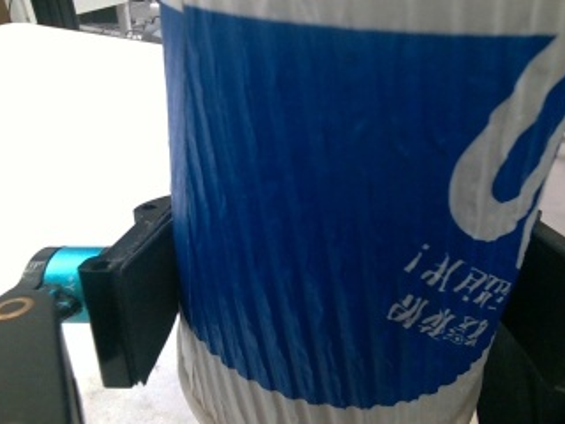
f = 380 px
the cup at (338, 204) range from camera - 5.5 cm
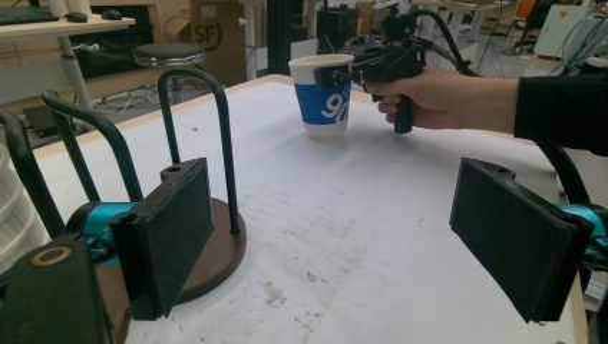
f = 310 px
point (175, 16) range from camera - 248.9 cm
